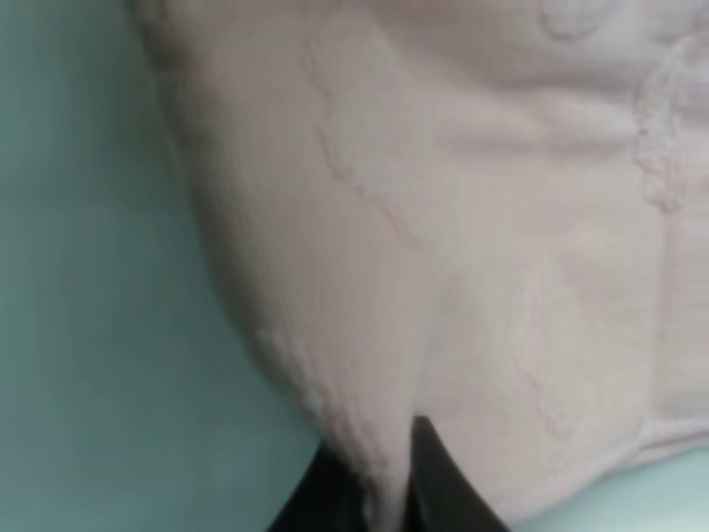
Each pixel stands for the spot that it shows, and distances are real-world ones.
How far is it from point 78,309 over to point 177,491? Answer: about 5.3 centimetres
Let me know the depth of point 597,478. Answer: about 18.6 centimetres
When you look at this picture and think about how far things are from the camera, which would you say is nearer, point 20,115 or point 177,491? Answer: point 20,115
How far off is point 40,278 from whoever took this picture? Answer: about 15.3 centimetres
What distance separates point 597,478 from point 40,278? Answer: about 15.3 centimetres
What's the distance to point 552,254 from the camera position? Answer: about 17.5 centimetres
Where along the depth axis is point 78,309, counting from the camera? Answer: about 15.6 centimetres
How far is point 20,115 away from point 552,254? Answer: about 13.0 centimetres
